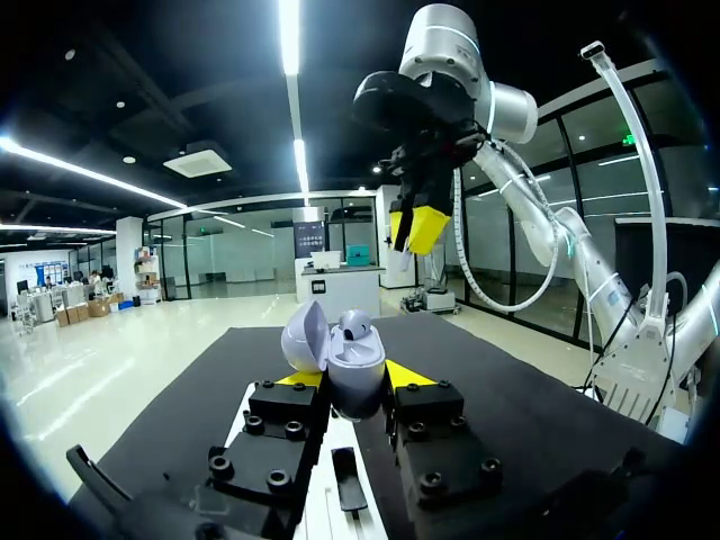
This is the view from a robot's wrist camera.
I want to know how far the case located at (358, 377) is from the camera. (in meters)
=> 0.09 m
how much behind the surface at (271, 116) is the surface at (224, 304)
(in meters)
=> 1.66 m
How far apart, point to point, are the case located at (358, 377) and the surface at (280, 437), in meters?
=> 0.04 m
